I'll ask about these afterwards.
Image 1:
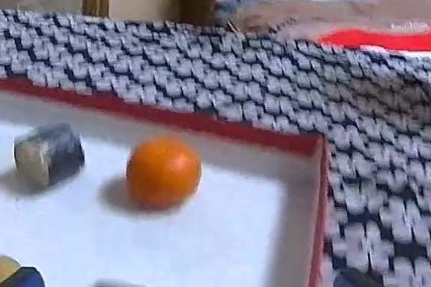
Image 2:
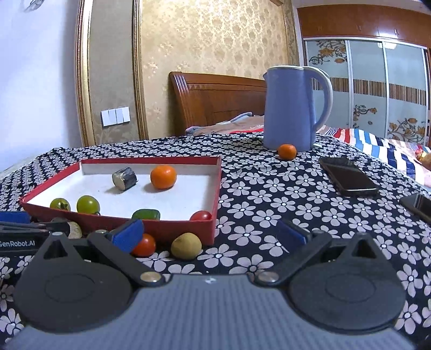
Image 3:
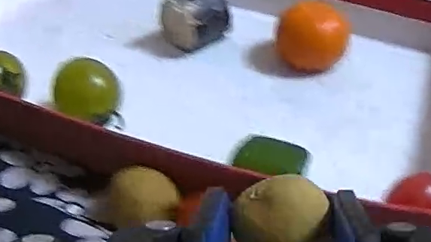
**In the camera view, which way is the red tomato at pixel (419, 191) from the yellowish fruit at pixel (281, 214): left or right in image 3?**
right

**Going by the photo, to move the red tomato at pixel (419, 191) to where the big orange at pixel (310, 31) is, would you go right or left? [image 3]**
left

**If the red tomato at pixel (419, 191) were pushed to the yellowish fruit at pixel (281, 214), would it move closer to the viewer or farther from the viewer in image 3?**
closer

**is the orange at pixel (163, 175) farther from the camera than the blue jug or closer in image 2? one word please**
closer

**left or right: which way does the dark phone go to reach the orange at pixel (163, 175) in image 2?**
left

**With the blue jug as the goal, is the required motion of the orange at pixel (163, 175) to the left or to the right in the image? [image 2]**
right

